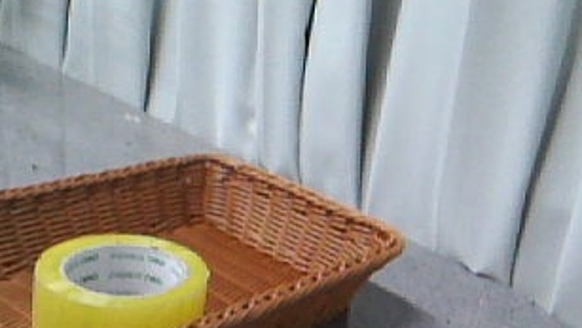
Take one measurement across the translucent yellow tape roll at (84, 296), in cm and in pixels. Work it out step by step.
Actual size ≈ 11.0 cm
Edge pixels: (33, 314), (200, 259)
Apparent size = √((200 − 33)² + (314 − 259)²) = 176 px
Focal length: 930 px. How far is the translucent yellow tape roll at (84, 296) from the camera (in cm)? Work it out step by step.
Depth = focal length × actual size ÷ apparent size = 930 × 11.0 ÷ 176 = 58.1 cm
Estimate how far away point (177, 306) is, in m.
0.58
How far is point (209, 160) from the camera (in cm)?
82.6
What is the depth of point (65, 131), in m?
1.03
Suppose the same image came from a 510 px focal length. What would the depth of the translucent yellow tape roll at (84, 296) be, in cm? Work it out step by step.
Depth = focal length × actual size ÷ apparent size = 510 × 11.0 ÷ 176 = 31.9 cm
